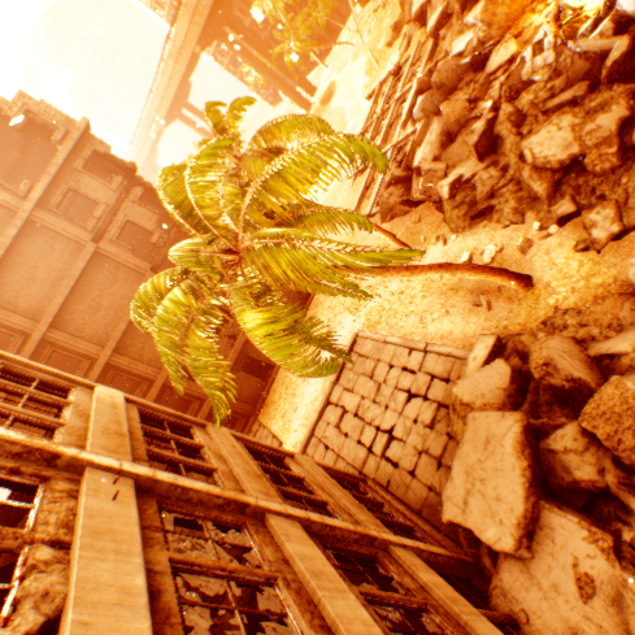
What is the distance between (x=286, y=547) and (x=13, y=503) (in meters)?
3.66

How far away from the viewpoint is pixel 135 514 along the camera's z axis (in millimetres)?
5533

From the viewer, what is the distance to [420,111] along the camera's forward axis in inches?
839

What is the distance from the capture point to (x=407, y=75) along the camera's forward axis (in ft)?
96.0

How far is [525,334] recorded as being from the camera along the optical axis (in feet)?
39.4

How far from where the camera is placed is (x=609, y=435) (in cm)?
703

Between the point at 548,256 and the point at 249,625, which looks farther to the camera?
the point at 548,256

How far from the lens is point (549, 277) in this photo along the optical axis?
1238 centimetres

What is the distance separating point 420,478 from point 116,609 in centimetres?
1095

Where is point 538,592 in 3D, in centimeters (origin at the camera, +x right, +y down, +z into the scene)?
(429, 530, 799)

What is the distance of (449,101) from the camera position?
20.1m

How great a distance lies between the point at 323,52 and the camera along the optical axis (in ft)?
218

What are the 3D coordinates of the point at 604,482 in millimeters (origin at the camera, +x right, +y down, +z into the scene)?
(5316, 3036, 7466)

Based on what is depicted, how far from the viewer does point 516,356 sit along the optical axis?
11.8 metres

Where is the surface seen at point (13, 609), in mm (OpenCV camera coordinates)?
(-2457, 2371, 3670)

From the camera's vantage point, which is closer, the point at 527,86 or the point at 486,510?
the point at 486,510

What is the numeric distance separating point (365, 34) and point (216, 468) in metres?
58.5

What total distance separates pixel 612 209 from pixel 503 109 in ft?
22.7

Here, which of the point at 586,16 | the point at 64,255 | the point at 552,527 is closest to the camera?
the point at 552,527

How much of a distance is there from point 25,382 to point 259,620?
6910 mm

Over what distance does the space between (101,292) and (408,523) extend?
62.5ft

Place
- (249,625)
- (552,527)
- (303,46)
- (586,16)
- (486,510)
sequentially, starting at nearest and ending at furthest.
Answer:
(249,625) → (552,527) → (486,510) → (586,16) → (303,46)

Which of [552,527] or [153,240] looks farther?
[153,240]
